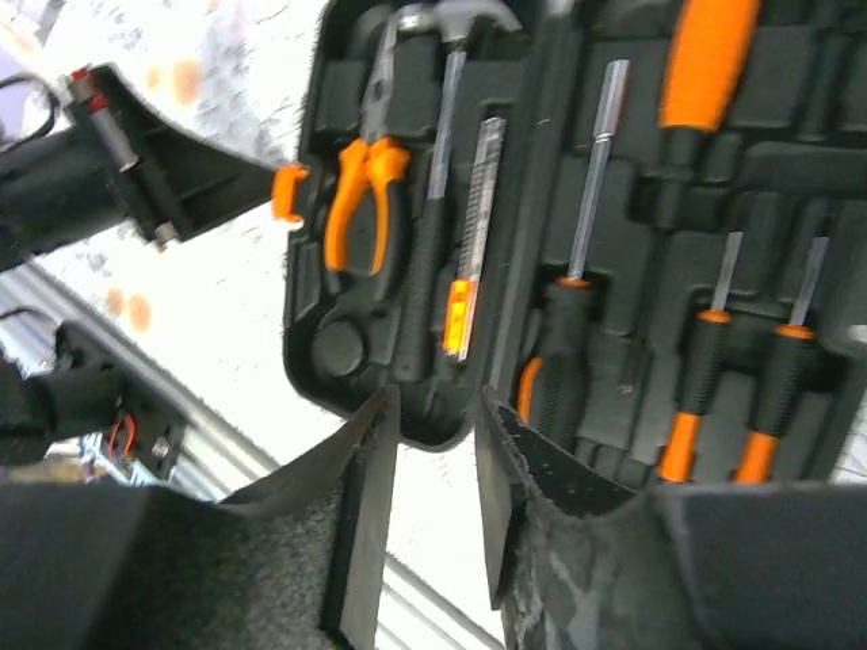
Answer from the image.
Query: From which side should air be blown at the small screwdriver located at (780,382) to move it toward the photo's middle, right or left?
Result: Right
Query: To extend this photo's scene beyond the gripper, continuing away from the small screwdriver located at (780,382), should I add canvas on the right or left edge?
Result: Left
